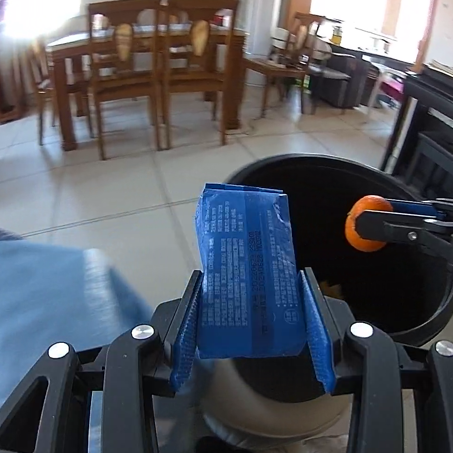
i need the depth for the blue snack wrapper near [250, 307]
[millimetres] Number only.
110
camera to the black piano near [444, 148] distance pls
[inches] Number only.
49.2
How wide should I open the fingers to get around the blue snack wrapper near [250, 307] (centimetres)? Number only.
4.0
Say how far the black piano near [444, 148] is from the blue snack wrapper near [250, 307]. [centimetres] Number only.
156.4
